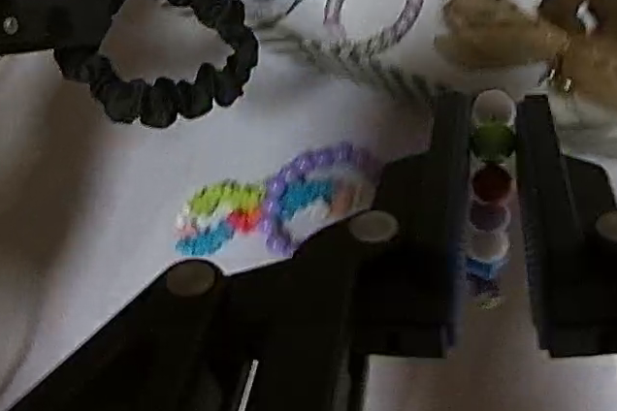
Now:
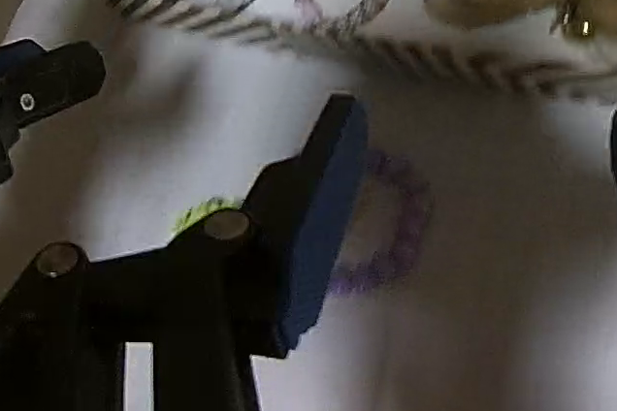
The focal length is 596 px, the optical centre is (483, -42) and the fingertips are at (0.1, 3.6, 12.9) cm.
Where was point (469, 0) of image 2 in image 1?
[472, 46]
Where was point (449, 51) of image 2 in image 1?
[449, 87]
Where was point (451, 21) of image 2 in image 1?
[455, 62]
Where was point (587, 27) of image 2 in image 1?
[568, 84]
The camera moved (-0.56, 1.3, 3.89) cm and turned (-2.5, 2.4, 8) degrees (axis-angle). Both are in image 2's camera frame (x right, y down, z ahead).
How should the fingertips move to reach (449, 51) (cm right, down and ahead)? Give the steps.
In image 1: (449, 87)
Lens distortion: too large to triangulate
Depth ≈ 20.1 cm
Right of the camera = (x - centre x) * depth / focal length = (449 - 483) * 20.1 / 596 = -1.1 cm
Down from the camera = (y - centre y) * depth / focal length = (51 - (-42)) * 20.1 / 596 = 3.1 cm
Offset = (right, down, depth) - fingertips = (-1.1, 3.1, 20.1) - (0.1, 3.6, 12.9) = (-1.2, -0.5, 7.2) cm
Between the fingers? no
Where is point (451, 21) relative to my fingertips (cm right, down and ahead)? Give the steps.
In image 1: (455, 62)
Lens distortion: small
Corrected for the turn = (455, 62) rotated by (2.5, -2.4, -8) degrees = (443, 40)
Disparity in y = 40 - 21 = 19 px
Pixels from centre = 40 - (-42) = 82 px
Depth = (focal length * move down - pixels from centre * move ahead) / disparity = (596 * 1.3 - 82 * 3.89) / 19 = (774.8 - 318.98) / 19 = 455.82 / 19 = 24.0 cm
Right of the camera = (x - centre x) * depth / focal length = (451 - 483) * 24.0 / 596 = -1.3 cm
Down from the camera = (y - centre y) * depth / focal length = (21 - (-42)) * 24.0 / 596 = 2.5 cm
Offset = (right, down, depth) - fingertips = (-1.3, 2.5, 24.0) - (0.1, 3.6, 12.9) = (-1.4, -1.1, 11.1) cm
Between the fingers? no
